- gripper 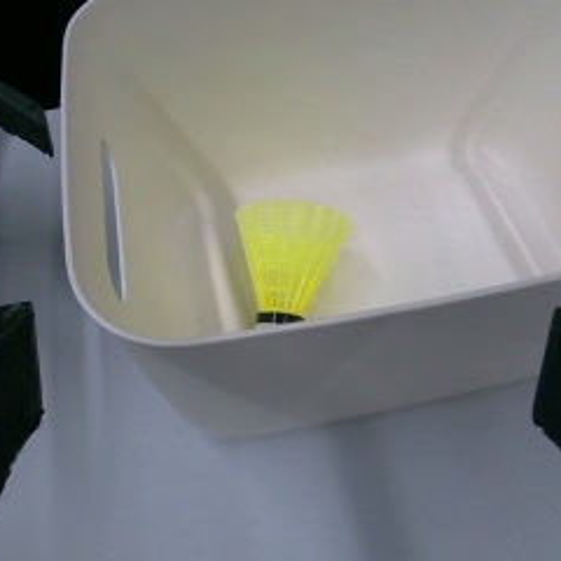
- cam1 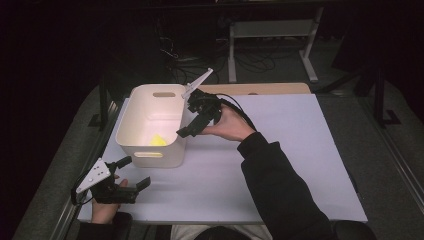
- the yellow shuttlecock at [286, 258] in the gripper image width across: 5.2 centimeters
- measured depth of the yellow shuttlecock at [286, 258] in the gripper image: 27.3 centimeters
